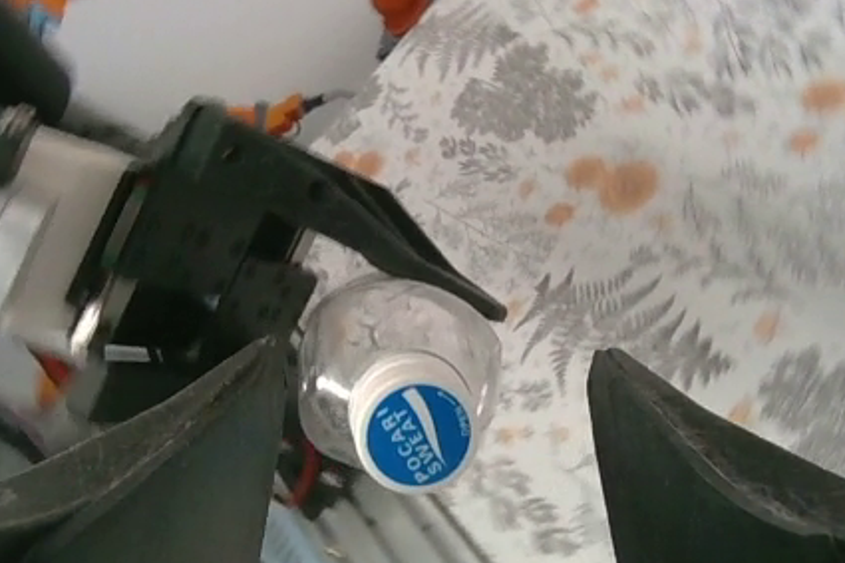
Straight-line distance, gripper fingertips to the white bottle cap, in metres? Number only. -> 0.035
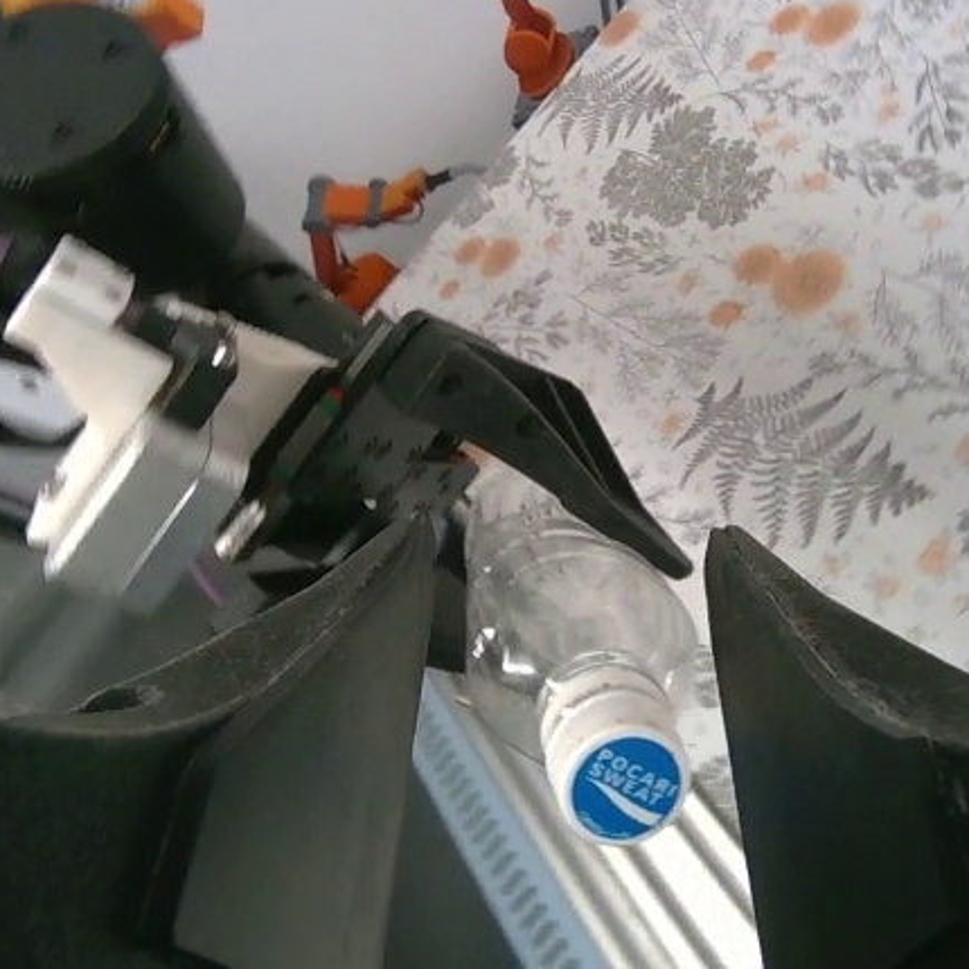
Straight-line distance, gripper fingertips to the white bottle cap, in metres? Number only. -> 0.067
